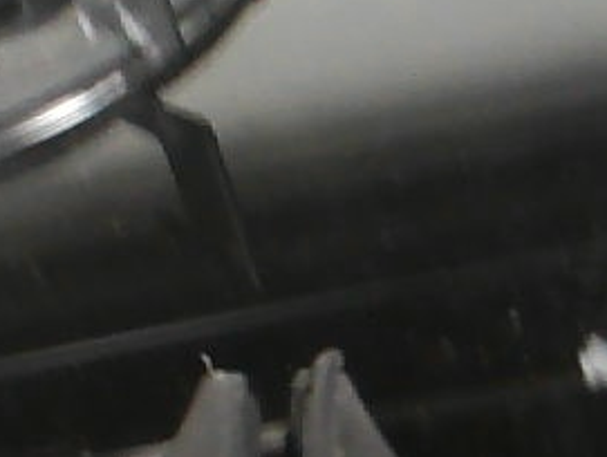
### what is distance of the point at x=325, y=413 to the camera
4.1 in

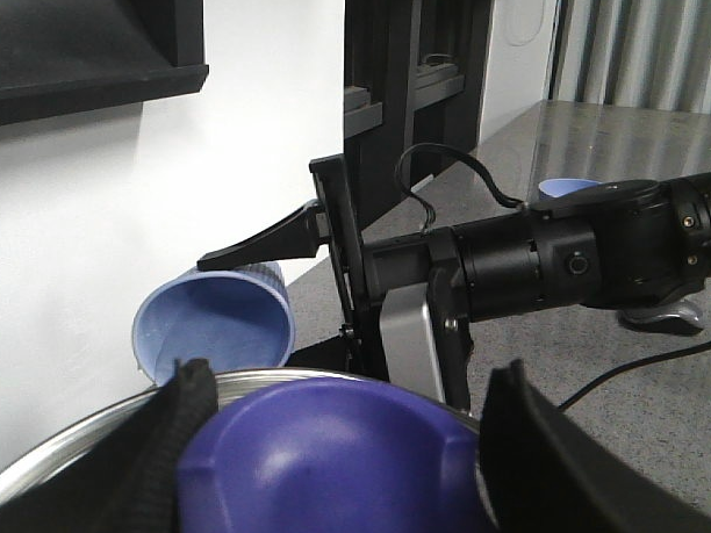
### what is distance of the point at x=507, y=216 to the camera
12.6 in

